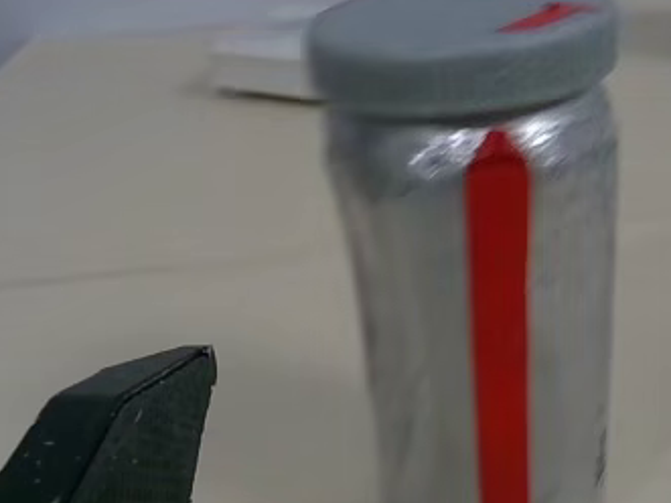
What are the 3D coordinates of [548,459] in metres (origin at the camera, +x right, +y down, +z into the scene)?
(0.040, 0.039, 0.145)

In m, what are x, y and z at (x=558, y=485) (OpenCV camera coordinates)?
(0.043, 0.046, 0.149)

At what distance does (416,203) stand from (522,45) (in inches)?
1.06

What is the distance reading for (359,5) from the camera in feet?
0.465

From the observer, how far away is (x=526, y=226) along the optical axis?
120 mm

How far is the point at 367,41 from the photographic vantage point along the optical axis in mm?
121

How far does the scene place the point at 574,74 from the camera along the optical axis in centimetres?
11.6

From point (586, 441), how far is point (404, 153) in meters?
0.070

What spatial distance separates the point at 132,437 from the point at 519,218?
0.220 ft

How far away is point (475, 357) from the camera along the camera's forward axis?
0.131 m

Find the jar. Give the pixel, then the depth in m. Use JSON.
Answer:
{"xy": [481, 368], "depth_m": 0.132}

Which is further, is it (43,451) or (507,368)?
(507,368)

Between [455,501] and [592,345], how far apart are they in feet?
0.135

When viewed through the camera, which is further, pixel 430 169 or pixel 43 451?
pixel 430 169

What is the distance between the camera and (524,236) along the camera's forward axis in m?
0.120

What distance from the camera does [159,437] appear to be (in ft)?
0.273

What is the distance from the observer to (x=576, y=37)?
11.5 cm
